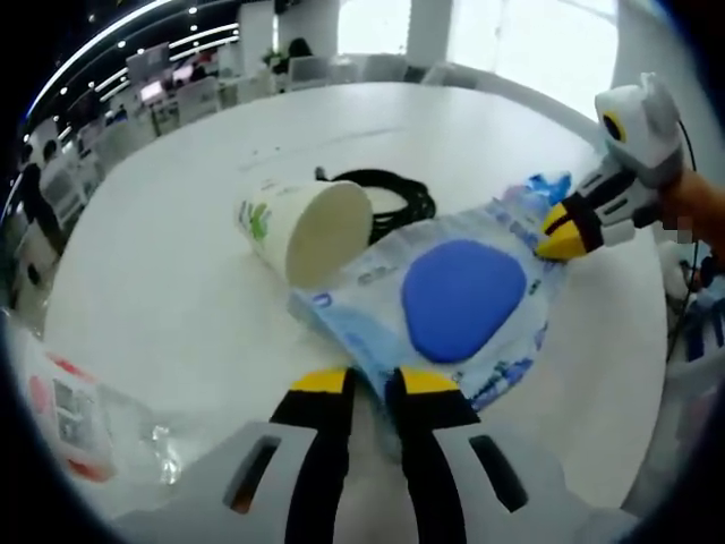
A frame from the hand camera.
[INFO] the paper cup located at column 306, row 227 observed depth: 11.6 centimeters.
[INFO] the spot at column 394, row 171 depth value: 26.8 centimeters.
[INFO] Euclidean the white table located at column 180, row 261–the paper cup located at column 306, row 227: 14.9 centimeters.
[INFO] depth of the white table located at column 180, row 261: 16.6 centimeters.
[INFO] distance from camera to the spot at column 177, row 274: 15.6 centimeters.
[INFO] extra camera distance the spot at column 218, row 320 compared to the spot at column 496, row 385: 2.4 centimeters.
